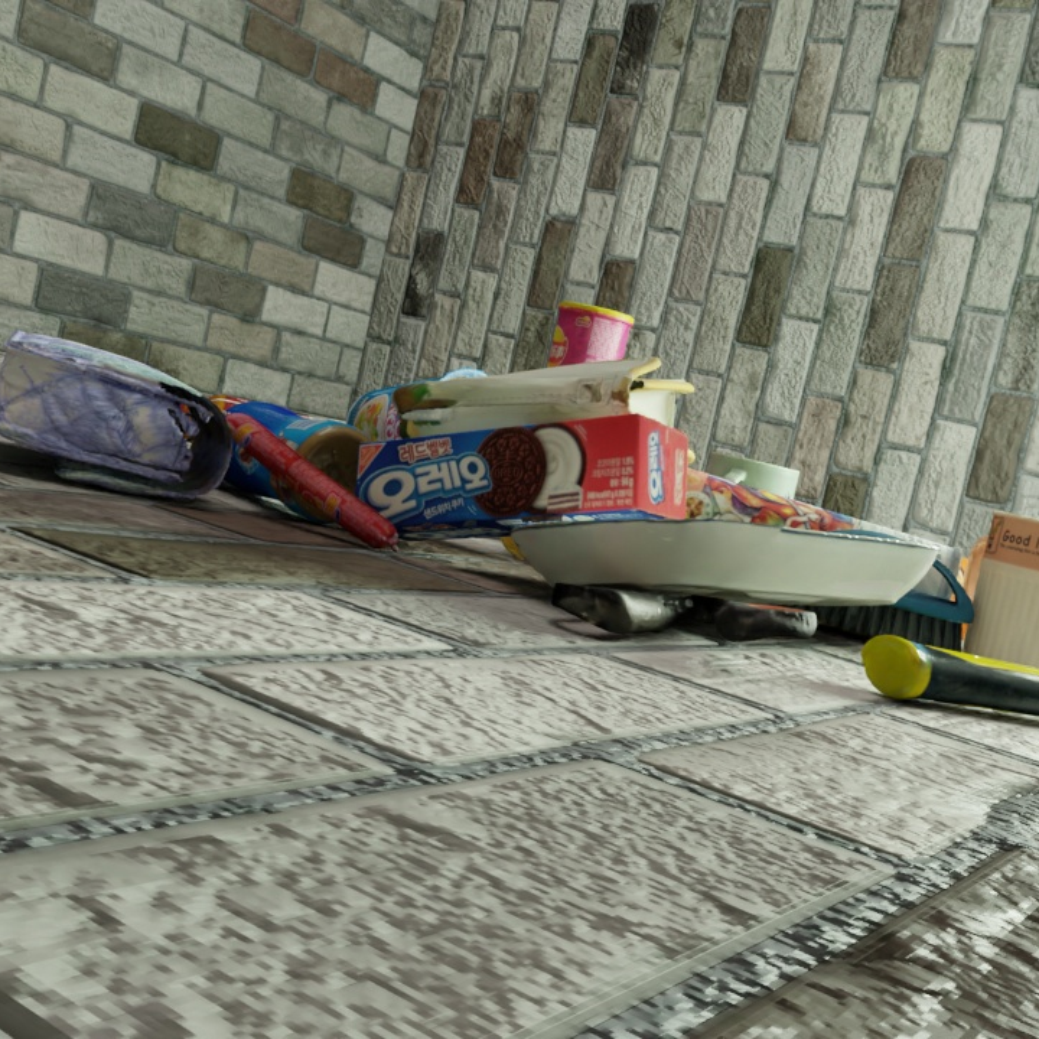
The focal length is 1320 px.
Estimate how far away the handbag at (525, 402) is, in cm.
81.3
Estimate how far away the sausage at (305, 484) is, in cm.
78.6
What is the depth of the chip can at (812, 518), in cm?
96.6
